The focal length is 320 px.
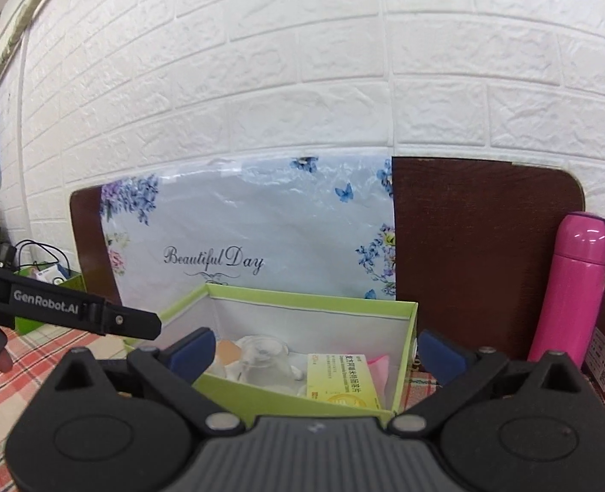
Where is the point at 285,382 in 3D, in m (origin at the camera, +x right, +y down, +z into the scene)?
(-0.020, 0.149, 0.328)

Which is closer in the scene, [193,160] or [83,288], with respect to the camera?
[193,160]

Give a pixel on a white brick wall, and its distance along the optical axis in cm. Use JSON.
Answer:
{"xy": [358, 82], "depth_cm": 30.9}

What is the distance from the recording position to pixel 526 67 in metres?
0.233

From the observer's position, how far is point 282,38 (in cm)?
32.3

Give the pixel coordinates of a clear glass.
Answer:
(263, 356)

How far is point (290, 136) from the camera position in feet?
1.165

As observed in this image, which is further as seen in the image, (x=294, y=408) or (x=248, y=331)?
(x=248, y=331)

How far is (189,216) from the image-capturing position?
0.408m

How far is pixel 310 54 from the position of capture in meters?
0.318

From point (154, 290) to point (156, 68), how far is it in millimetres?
355

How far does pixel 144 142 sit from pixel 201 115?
12.3 centimetres

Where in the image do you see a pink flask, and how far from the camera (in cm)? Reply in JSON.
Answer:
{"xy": [572, 292], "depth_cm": 20.7}

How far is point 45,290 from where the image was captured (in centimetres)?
11.2

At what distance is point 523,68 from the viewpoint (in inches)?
9.26

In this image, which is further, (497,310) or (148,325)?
(497,310)

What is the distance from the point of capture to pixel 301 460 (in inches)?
1.81

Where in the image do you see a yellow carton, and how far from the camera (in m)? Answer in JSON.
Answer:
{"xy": [343, 382], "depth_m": 0.289}

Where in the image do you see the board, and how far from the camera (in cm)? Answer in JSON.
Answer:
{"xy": [478, 249], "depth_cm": 28.7}

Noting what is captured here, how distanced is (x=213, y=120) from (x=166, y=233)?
0.173m

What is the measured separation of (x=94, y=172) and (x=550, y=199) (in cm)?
71.0

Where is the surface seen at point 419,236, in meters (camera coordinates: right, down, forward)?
(0.118, -0.010, 0.309)
